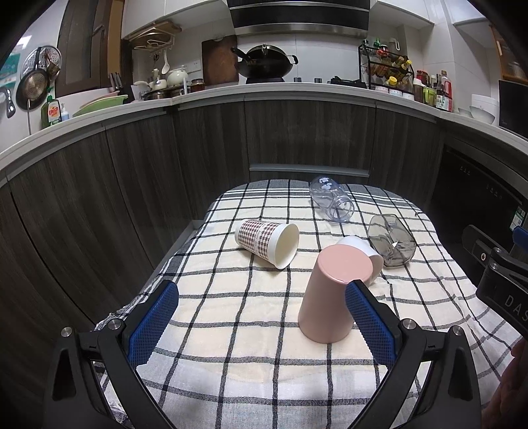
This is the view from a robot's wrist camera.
required jaw opening for the checked paper cup near [267, 243]: 0.060 metres
which farther the checked paper cup near [267, 243] vs the pink cup near [328, 294]: The checked paper cup
range to the checked cloth: 0.249 metres
the checked paper cup near [267, 243] length: 0.106 metres
